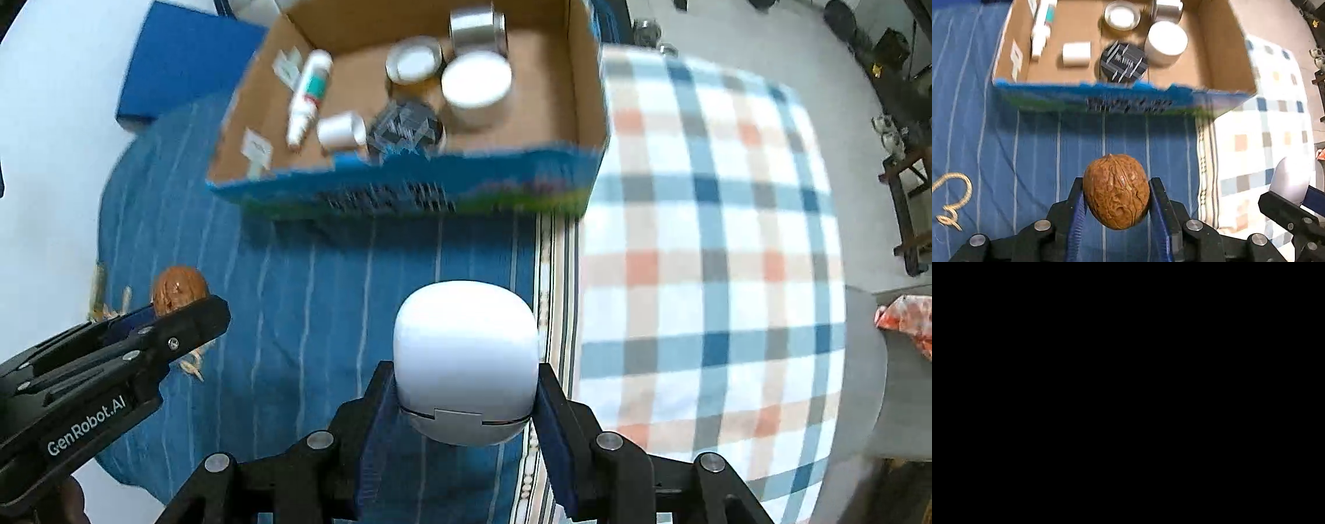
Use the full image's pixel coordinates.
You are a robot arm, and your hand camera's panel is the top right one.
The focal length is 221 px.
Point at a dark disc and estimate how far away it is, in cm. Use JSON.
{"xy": [1125, 60], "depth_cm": 32.9}
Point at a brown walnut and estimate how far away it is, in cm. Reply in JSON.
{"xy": [1117, 190], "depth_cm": 9.9}
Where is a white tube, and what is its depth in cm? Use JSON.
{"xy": [1042, 21], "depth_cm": 32.7}
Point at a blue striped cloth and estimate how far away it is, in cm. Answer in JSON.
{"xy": [934, 104], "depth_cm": 29.5}
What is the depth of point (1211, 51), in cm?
35.8
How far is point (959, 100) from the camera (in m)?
0.306
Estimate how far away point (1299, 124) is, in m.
0.384
